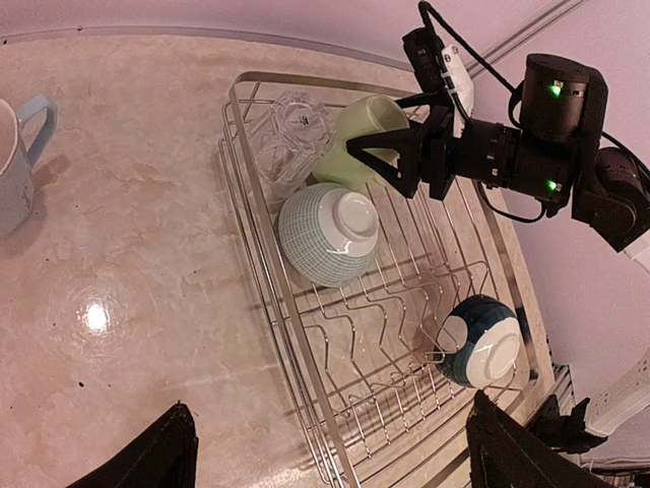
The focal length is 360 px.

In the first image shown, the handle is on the left.
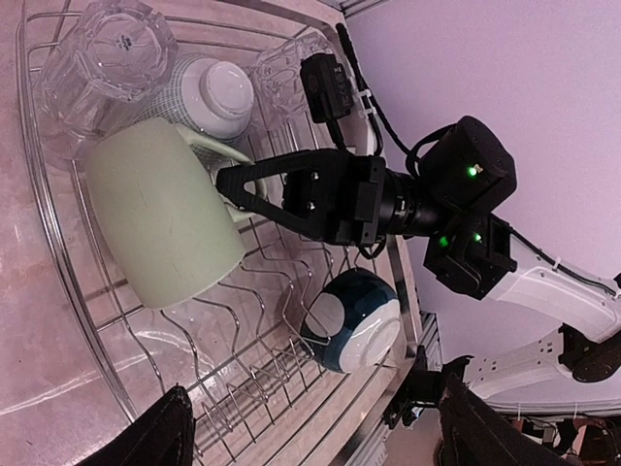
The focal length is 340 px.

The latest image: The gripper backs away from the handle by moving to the right.
